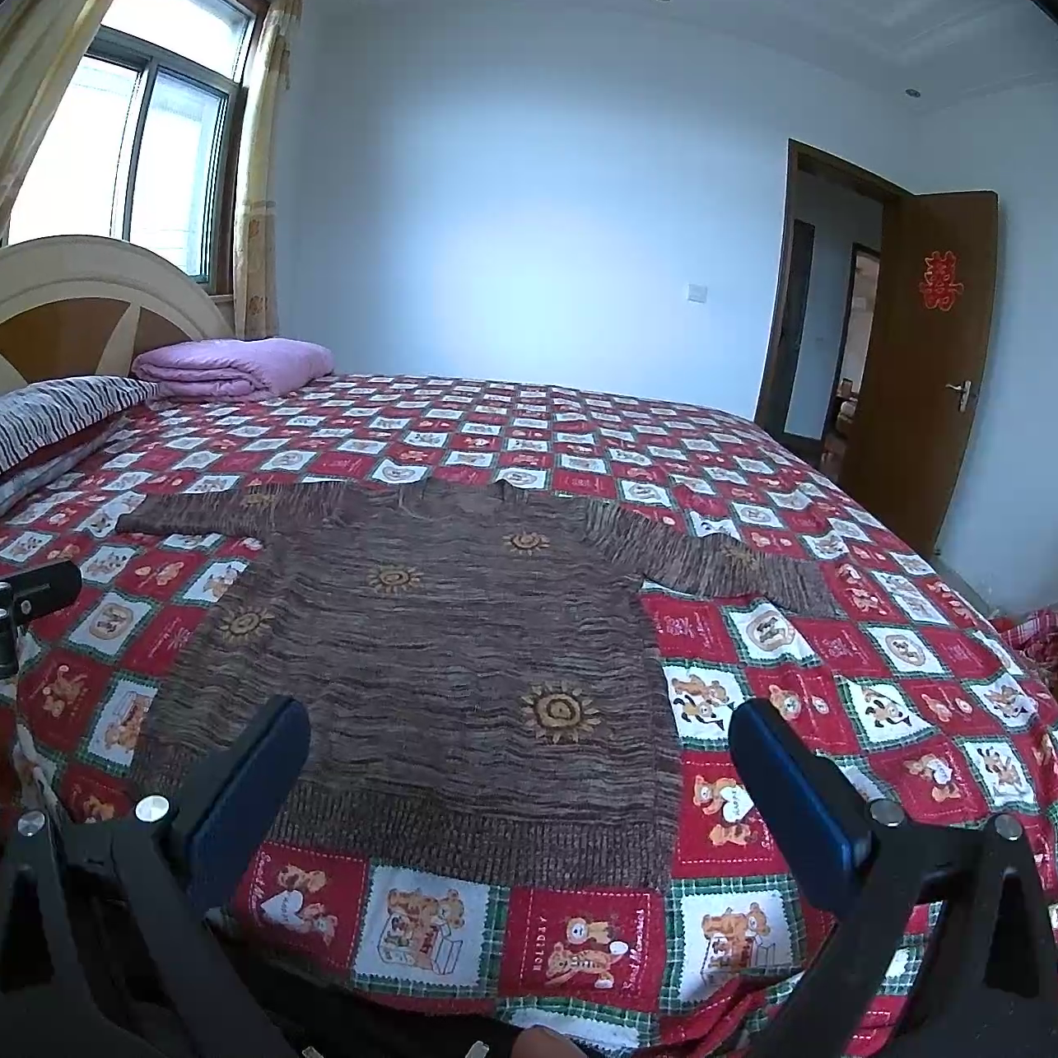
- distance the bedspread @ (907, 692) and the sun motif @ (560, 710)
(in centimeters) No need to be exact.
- 35 centimeters
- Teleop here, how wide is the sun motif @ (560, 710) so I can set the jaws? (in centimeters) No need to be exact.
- 5 centimeters
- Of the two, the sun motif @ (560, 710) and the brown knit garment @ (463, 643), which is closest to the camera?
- the sun motif
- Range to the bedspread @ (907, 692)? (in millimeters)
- 365 millimeters
